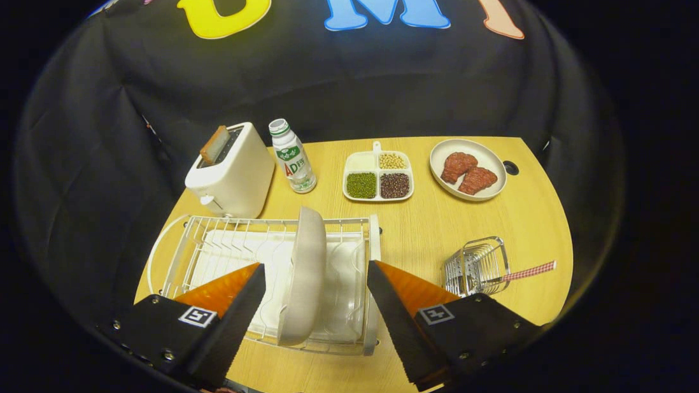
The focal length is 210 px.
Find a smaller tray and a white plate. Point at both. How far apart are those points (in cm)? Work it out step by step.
Smaller tray: pixel (363, 160), depth ≈ 52.1 cm
White plate: pixel (451, 146), depth ≈ 47.7 cm
Offset across the image ≈ 24.8 cm
Depth offset = 52.1 - 47.7 = 4.4 cm
Straight-line distance = √(offset across the image² + depth offset²) = √(24.8² + 4.4²) = 25.2 cm
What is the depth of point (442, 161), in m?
0.462
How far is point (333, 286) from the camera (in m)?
0.311
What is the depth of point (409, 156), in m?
0.518
